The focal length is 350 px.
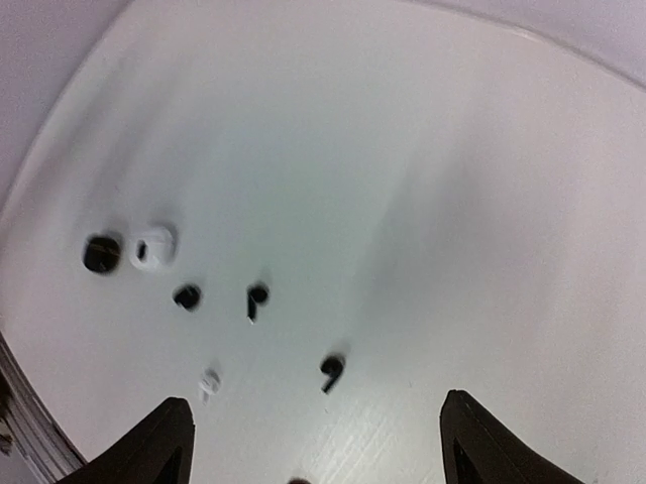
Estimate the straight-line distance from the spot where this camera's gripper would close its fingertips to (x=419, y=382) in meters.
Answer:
0.189

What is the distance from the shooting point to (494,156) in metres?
0.279

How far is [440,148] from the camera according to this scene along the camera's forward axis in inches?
11.57

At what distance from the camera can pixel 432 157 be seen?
294mm

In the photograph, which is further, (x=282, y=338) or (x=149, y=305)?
(x=149, y=305)

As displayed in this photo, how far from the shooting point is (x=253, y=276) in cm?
31.0

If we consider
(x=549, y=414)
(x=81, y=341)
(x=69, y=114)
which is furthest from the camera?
(x=69, y=114)

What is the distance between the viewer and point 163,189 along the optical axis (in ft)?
1.201

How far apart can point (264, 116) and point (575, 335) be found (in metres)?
0.365

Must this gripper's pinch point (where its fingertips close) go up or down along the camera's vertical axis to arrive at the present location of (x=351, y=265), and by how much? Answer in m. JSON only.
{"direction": "up", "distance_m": 0.033}

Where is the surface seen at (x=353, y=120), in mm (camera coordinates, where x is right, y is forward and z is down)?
(37, 323, -119)

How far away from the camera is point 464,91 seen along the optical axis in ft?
0.986

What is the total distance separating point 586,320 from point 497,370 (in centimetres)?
9.2

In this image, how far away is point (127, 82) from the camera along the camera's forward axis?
44.6cm

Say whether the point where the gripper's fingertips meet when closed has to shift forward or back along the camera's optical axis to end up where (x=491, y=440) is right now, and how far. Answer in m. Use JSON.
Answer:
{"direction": "back", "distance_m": 0.029}

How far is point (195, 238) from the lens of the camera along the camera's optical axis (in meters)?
0.337

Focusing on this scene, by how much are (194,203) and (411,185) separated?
0.218 m

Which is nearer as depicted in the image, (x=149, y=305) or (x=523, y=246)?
(x=523, y=246)

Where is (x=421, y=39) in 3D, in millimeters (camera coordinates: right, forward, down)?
(117, 328, -224)

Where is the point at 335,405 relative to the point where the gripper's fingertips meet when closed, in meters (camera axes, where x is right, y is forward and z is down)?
(0.017, 0.171, 0.083)

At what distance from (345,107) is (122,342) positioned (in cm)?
34.6

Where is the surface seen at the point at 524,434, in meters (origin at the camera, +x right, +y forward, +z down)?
(0.170, 0.218, 0.156)

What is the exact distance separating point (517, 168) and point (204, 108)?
0.345 metres

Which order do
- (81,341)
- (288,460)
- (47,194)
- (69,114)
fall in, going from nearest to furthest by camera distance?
(288,460), (81,341), (47,194), (69,114)

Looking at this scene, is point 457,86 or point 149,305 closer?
point 457,86

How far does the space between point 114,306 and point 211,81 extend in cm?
29.5

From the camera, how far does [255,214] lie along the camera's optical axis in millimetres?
325
